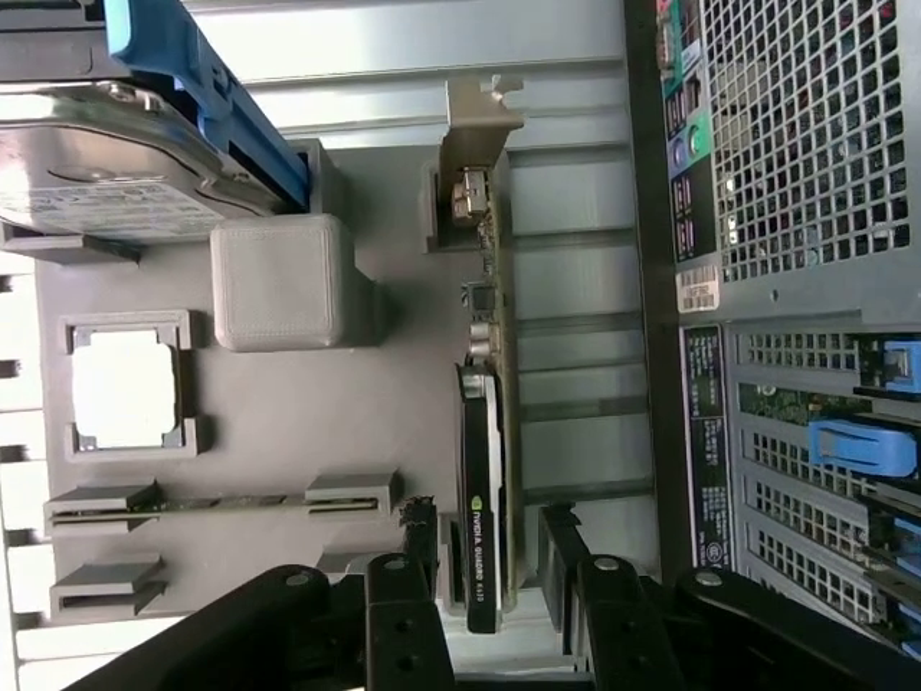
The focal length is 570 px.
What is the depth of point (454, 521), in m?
0.25
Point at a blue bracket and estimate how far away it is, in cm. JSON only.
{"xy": [868, 449], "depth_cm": 13.2}
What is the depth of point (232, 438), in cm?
25.7
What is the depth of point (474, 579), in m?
0.19
